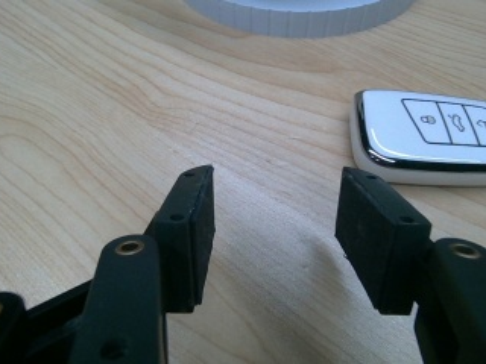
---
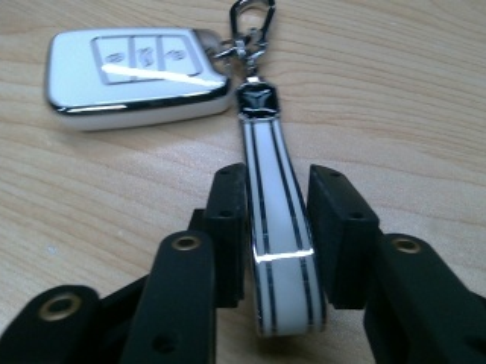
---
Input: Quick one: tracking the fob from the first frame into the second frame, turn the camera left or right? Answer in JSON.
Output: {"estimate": "left"}
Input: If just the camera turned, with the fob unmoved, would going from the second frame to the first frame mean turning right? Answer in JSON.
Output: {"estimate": "no"}
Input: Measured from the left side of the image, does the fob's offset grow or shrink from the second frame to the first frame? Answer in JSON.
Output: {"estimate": "grow"}
